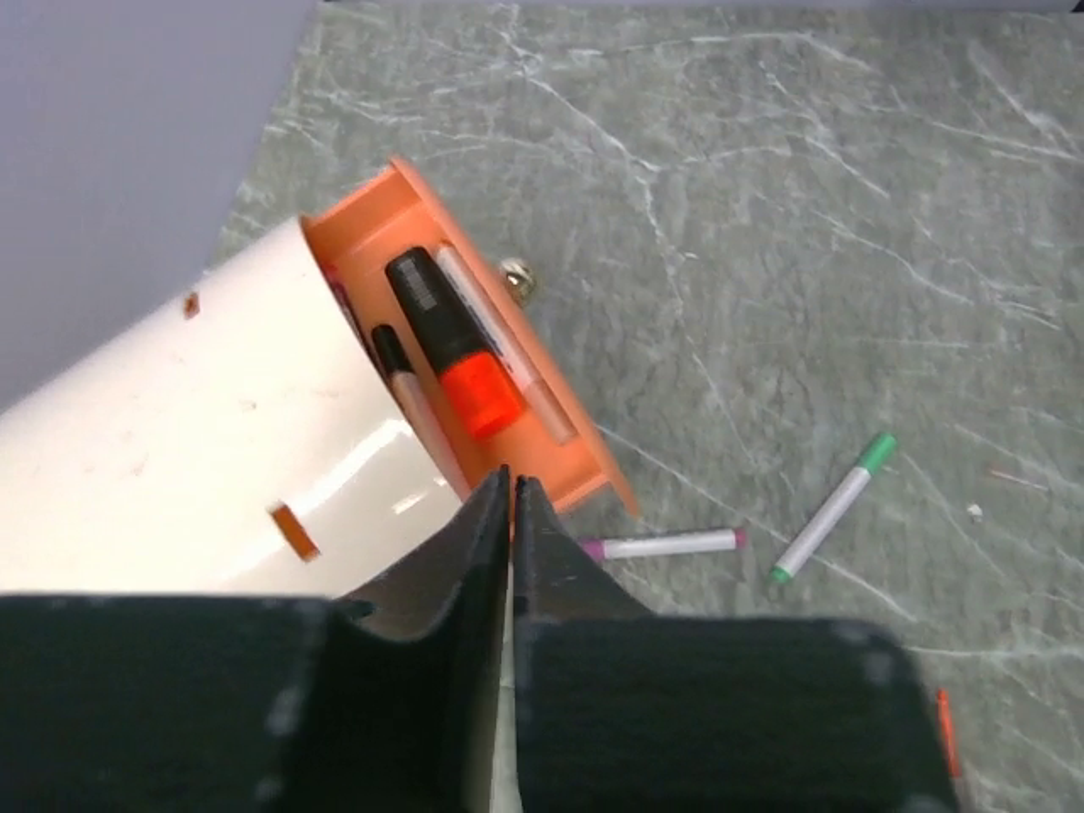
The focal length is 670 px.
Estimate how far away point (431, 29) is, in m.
0.646
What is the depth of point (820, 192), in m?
0.515
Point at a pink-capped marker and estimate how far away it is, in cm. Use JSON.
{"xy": [708, 541], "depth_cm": 43.6}
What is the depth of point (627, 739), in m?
0.030
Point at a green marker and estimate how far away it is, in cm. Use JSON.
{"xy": [883, 447], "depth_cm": 43.9}
